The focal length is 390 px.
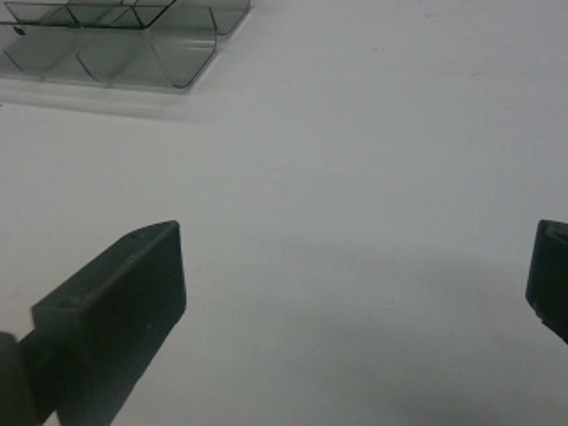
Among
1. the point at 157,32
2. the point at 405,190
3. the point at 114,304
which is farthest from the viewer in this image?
the point at 157,32

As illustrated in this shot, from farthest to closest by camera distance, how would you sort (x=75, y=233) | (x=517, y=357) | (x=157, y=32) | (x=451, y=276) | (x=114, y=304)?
1. (x=157, y=32)
2. (x=75, y=233)
3. (x=451, y=276)
4. (x=517, y=357)
5. (x=114, y=304)

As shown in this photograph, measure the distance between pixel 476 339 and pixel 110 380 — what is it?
0.104 metres

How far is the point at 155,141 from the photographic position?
0.214m

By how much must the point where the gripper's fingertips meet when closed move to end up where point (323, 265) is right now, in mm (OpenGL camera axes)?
(-4, -11, -35)

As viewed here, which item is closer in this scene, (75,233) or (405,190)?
(405,190)

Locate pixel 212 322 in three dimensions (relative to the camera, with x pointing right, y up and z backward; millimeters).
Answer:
(-25, -39, -141)

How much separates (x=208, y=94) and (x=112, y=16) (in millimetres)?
146

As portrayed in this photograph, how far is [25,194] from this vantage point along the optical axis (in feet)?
0.679

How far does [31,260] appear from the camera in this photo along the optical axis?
0.178m

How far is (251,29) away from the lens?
27.1 centimetres

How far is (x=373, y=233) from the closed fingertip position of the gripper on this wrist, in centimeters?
4.2

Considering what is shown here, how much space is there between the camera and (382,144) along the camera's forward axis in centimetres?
17.8

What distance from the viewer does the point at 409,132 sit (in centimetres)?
18.0

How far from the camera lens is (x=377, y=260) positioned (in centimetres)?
14.2

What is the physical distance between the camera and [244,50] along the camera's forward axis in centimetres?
25.5

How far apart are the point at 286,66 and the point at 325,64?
0.024 metres

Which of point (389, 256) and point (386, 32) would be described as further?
point (386, 32)

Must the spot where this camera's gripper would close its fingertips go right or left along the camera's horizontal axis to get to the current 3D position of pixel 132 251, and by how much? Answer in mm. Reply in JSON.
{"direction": "left", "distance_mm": 48}

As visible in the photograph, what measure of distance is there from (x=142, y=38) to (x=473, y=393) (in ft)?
0.700

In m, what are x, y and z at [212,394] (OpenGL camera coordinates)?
(-0.023, -0.058, -0.125)

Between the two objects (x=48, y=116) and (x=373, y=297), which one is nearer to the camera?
(x=373, y=297)

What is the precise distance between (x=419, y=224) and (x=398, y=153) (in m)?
0.041

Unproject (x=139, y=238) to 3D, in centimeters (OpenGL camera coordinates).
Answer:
(-2.9, -0.5, -8.1)

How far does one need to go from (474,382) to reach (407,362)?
0.066 ft

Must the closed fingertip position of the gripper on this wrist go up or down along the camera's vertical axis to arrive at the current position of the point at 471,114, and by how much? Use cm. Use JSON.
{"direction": "up", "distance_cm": 5.6}

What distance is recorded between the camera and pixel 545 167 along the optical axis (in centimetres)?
15.2
